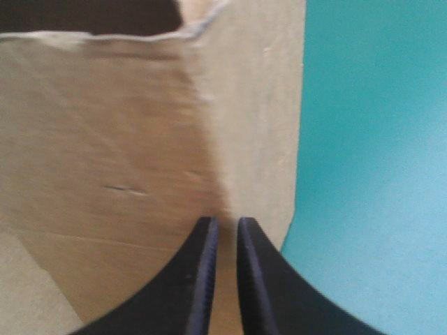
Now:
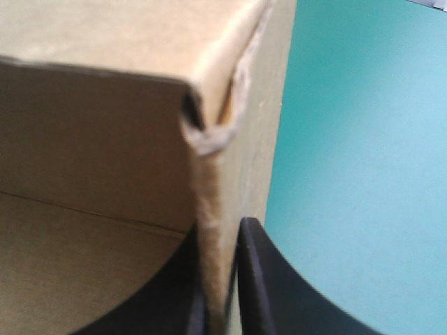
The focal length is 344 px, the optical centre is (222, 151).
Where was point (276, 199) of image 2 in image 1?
[312, 169]
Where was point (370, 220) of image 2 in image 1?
[405, 193]
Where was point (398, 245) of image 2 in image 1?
[430, 218]
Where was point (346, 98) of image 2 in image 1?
[397, 80]
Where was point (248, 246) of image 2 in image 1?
on the gripper
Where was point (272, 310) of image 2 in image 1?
on the gripper
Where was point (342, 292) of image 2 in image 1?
[366, 253]
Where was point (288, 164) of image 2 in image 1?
[329, 138]
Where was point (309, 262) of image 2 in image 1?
[336, 224]
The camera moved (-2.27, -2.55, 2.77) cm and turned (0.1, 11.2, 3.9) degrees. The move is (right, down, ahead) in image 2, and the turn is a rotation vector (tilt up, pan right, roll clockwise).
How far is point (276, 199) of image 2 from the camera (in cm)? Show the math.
Same point in image 1: (312, 169)
Lens distortion: small
With the camera's turn undone = (312, 169) rotated by (-0.1, -11.2, -3.9) degrees = (244, 165)
Parallax in y = 165 - 199 = -34 px
Pixels from centre = 165 - 151 = 14 px
Depth = (focal length * move down - pixels from centre * move ahead) / parallax = (344 * (-2.55) - 14 * 2.77) / (-34) = (-877.2 - 38.78) / (-34) = -915.98 / (-34) = 26.9 cm
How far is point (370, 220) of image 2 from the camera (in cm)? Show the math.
Same point in image 1: (405, 193)
Lens distortion: small
With the camera's turn undone = (405, 193) rotated by (-0.1, -11.2, -3.9) degrees = (328, 181)
Parallax in x = 328 - 370 = -42 px
Pixels from centre = 328 - 222 = 106 px
Depth = (focal length * move right - pixels from centre * move ahead) / parallax = (344 * (-2.27) - 106 * 2.77) / (-42) = (-780.88 - 293.62) / (-42) = -1074.5 / (-42) = 25.6 cm
